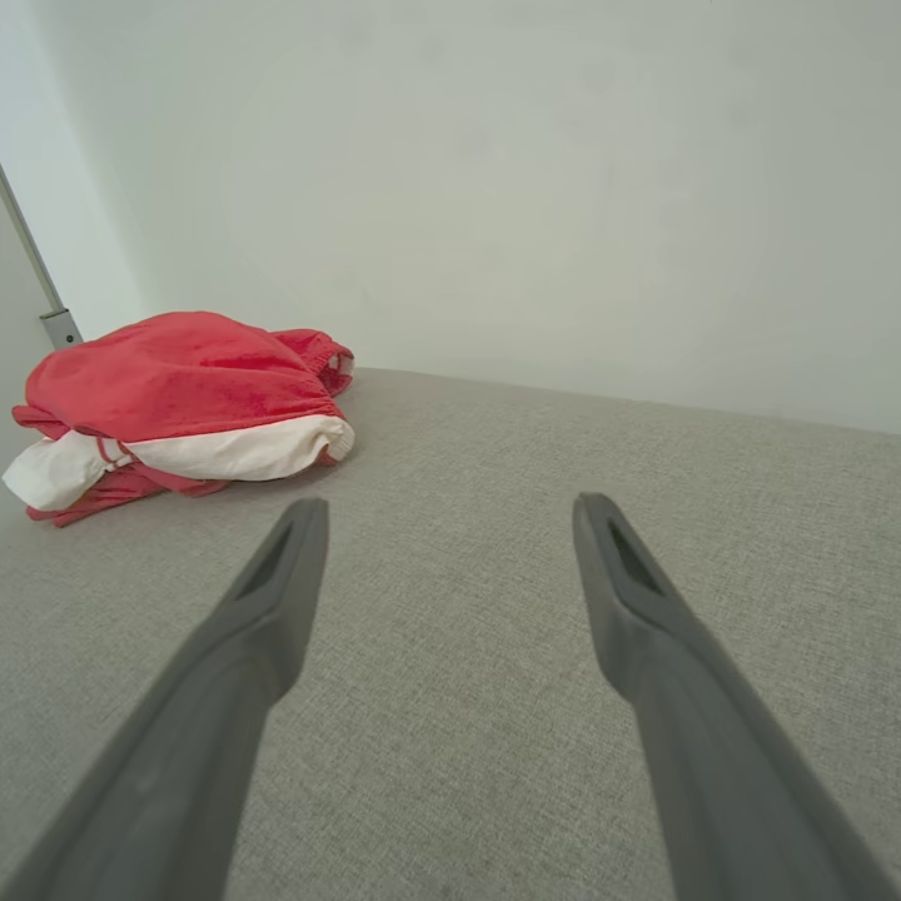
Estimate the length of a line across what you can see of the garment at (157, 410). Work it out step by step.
Physical size ≈ 22.8 cm
Edges: (42, 435), (353, 368)
Size in the image = sqrt((353 - 42)^2 + (435 - 368)^2) = 318 px
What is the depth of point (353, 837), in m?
0.183
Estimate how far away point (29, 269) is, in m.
0.951
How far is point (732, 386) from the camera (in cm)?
54.0
